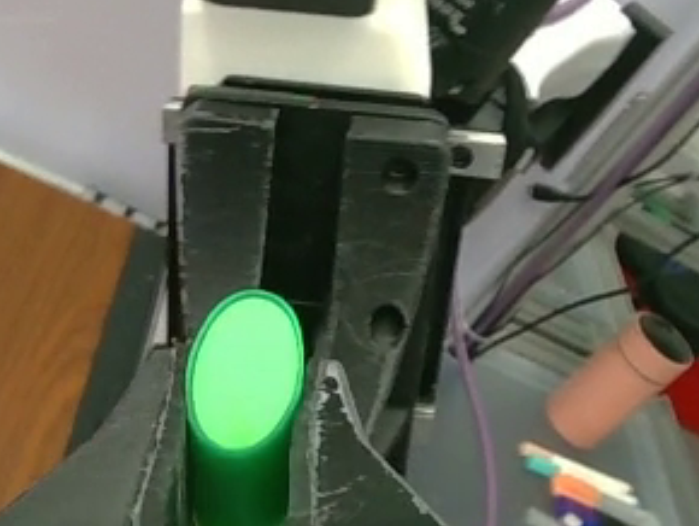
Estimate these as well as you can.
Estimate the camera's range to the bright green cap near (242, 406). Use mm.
approximately 119 mm
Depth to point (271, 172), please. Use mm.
approximately 203 mm
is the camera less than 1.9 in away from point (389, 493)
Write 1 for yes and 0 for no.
0
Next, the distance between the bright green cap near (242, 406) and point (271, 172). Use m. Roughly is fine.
approximately 0.09 m
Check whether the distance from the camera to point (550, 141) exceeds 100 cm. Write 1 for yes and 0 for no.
0
